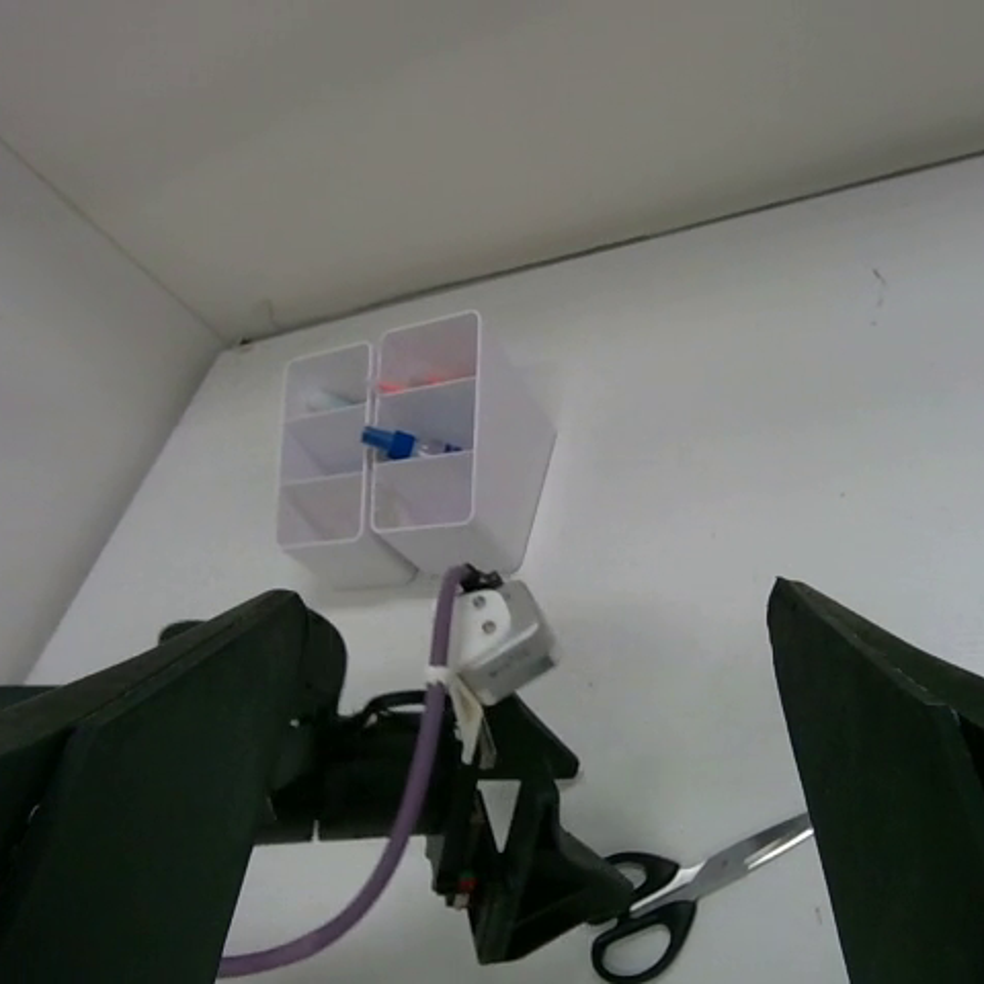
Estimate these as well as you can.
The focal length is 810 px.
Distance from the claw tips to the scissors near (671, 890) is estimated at 13.5 inches.
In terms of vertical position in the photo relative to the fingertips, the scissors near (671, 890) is further down.
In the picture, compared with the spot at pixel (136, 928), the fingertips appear higher.
